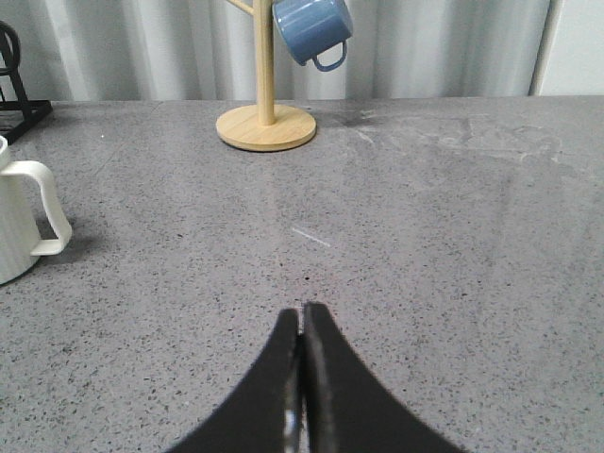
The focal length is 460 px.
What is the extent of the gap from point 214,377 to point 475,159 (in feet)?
1.249

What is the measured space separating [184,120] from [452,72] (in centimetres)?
40.5

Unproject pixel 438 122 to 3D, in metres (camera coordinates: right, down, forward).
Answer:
(0.185, -0.124, 0.619)

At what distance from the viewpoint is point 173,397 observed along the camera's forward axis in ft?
0.881

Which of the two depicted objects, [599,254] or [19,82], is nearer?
[599,254]

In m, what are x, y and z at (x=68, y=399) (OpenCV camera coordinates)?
(-0.132, 0.105, 0.268)

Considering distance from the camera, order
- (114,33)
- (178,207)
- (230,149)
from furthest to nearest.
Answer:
(114,33) → (230,149) → (178,207)

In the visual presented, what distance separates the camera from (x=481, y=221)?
417 mm

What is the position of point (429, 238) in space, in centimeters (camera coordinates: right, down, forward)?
(11.2, 1.9, 39.7)

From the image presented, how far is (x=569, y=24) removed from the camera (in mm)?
647

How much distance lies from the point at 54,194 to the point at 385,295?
0.257 meters

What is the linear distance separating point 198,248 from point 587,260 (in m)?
0.311

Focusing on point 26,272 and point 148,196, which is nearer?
point 26,272

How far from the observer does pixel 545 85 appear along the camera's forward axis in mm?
694

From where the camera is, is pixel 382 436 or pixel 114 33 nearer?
pixel 382 436

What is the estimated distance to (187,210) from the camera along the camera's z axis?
440 mm

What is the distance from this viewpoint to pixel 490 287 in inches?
13.49

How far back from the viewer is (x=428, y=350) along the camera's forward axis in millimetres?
294

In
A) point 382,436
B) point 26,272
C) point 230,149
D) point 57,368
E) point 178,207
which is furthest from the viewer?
point 230,149

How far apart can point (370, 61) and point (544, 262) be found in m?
0.434

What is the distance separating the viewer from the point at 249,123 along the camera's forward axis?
58.8 centimetres

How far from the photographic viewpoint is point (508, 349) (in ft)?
0.964

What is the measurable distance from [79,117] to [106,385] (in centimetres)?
48.5
